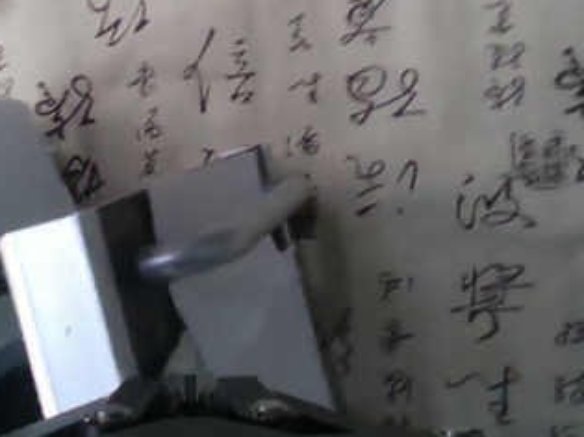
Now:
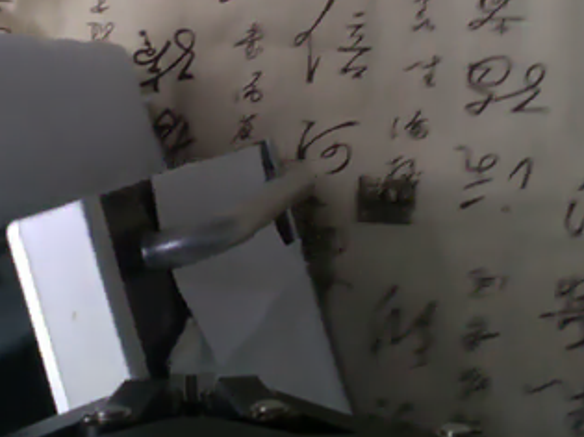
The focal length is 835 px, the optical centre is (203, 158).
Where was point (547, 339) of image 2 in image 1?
[459, 333]
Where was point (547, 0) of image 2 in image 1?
[410, 7]
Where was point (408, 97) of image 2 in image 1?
[296, 115]
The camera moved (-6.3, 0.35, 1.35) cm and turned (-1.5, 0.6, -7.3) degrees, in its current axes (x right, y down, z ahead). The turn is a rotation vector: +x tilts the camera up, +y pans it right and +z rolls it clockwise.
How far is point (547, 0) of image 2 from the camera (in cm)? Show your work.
In image 1: (410, 7)
Lens distortion: small
Without the rotation = (410, 7) rotated by (1.5, -0.6, 7.3) degrees = (421, 12)
Shift in x = 421 − 547 = -126 px
Pixels from centre = 421 − 203 = 218 px
Depth = (focal length × move right − pixels from centre × move ahead) ÷ shift = (835 × (-6.3) − 218 × 1.35) ÷ (-126) = (-5260.5 − 294.3) ÷ (-126) = -5554.8 ÷ (-126) = 44.1 cm
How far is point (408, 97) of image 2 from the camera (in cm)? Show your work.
In image 1: (296, 115)
Lens distortion: small
Without the rotation = (296, 115) rotated by (1.5, -0.6, 7.3) degrees = (293, 105)
Shift in x = 293 − 408 = -115 px
Pixels from centre = 293 − 203 = 90 px
Depth = (focal length × move right − pixels from centre × move ahead) ÷ shift = (835 × (-6.3) − 90 × 1.35) ÷ (-115) = (-5260.5 − 121.5) ÷ (-115) = -5382 ÷ (-115) = 46.8 cm
